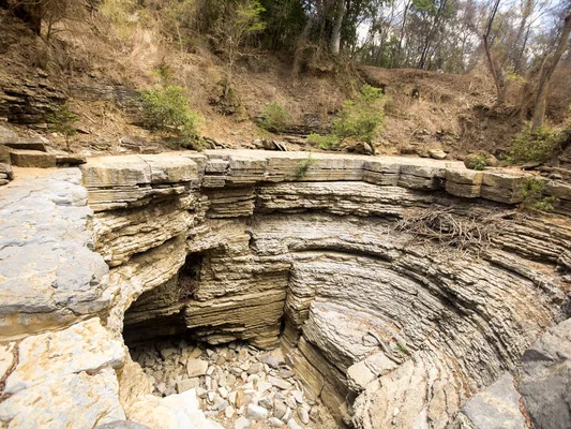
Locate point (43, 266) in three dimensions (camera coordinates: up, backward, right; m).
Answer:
(-0.30, -1.63, -1.39)

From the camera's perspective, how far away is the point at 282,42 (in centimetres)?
1154

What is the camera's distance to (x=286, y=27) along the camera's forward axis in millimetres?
11151

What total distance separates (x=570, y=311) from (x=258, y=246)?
490 centimetres

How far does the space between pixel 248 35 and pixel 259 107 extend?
3.06 meters

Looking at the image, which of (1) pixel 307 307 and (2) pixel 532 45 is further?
(2) pixel 532 45

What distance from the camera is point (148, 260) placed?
430cm

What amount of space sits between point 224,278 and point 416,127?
9.27 m

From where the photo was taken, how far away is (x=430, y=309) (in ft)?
15.7

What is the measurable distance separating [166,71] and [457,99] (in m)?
11.2

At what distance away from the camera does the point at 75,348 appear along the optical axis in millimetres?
1290

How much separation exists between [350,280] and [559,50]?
8.74 m

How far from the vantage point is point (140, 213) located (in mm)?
3983

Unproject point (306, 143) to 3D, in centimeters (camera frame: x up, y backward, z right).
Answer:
(232, -904, 71)

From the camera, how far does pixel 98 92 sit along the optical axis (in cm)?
679

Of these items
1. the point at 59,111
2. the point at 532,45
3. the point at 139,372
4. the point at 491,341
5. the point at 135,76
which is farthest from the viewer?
the point at 532,45

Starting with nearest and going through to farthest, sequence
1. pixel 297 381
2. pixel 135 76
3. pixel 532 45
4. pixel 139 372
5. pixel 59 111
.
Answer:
1. pixel 139 372
2. pixel 59 111
3. pixel 297 381
4. pixel 135 76
5. pixel 532 45

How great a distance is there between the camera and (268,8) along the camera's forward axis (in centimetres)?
1061

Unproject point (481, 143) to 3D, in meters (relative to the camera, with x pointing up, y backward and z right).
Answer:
(2.56, -9.83, 7.06)

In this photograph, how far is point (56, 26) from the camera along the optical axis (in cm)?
673

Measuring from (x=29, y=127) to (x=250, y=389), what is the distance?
6.54 m

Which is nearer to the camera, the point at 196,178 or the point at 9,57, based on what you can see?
the point at 196,178

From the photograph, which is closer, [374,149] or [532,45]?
[374,149]
